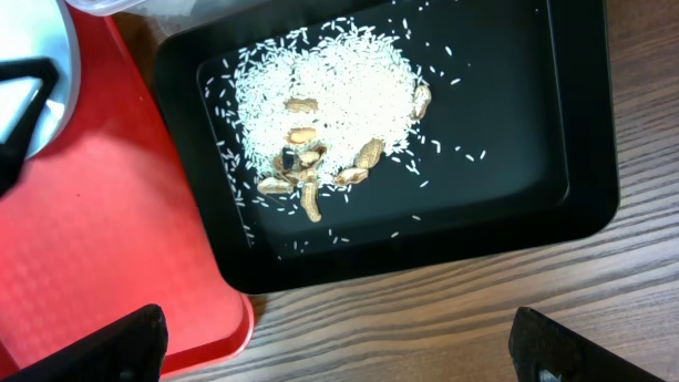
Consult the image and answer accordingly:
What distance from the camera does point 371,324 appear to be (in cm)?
30.4

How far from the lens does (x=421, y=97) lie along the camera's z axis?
0.250 metres

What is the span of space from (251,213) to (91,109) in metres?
0.156

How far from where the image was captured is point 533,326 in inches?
3.33

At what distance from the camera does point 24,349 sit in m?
0.363

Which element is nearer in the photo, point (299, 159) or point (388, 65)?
point (388, 65)

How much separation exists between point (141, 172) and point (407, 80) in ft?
0.739

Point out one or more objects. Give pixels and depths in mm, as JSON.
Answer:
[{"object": "black tray", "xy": [541, 215], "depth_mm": 259}]

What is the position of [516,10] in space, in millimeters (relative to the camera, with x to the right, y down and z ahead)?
(115, -117, 231)

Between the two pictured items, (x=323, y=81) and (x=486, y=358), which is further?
(x=486, y=358)

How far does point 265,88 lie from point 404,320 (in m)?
0.216

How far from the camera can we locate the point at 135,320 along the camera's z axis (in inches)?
3.20

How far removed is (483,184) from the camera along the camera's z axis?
262 mm

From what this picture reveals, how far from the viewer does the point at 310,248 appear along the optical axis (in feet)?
0.961

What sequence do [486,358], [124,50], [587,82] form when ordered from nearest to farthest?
[587,82], [124,50], [486,358]

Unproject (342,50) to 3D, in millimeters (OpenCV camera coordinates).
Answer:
(2, -98, 250)

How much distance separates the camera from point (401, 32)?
243 millimetres

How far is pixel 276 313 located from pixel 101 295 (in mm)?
170
